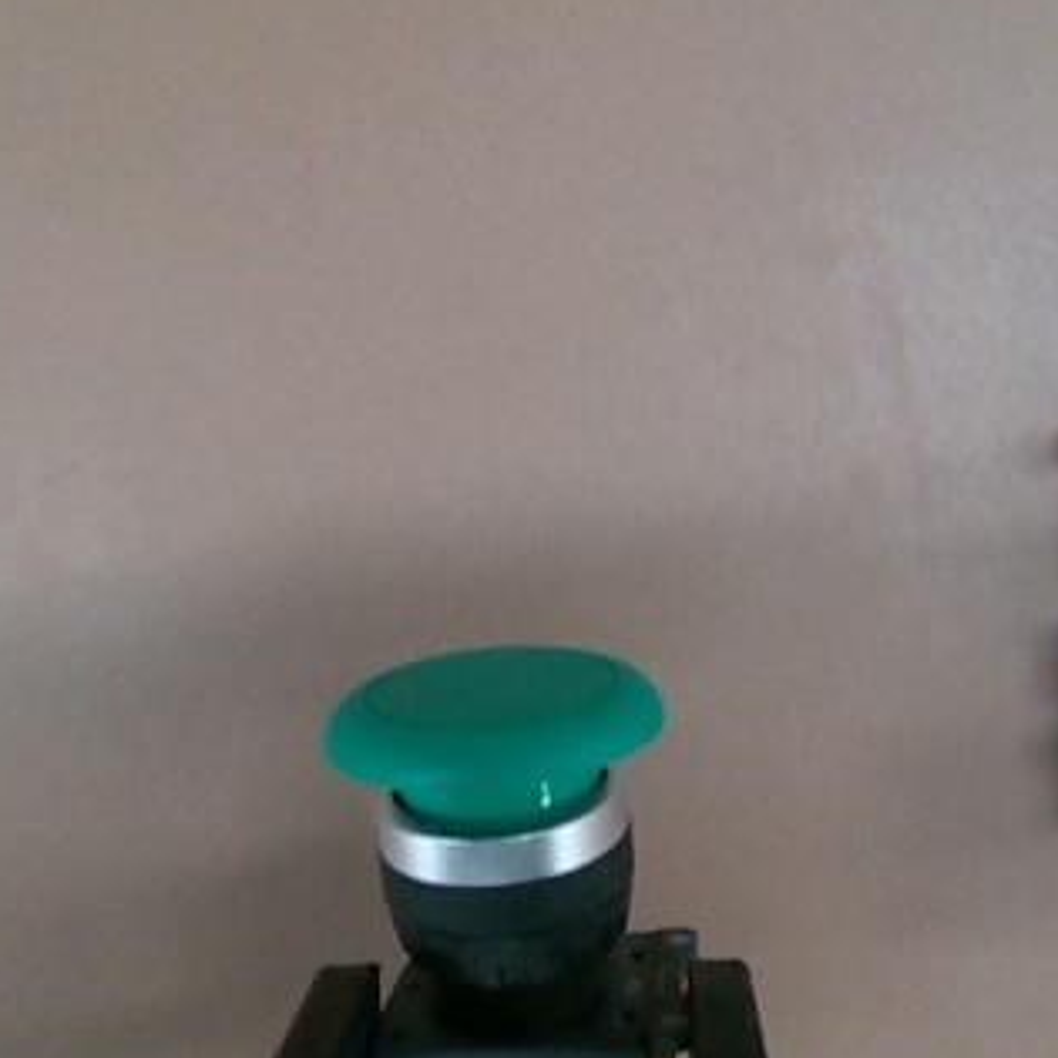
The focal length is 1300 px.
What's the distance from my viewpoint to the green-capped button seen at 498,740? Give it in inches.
That's 5.5 inches.

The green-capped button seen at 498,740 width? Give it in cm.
About 3.6 centimetres.

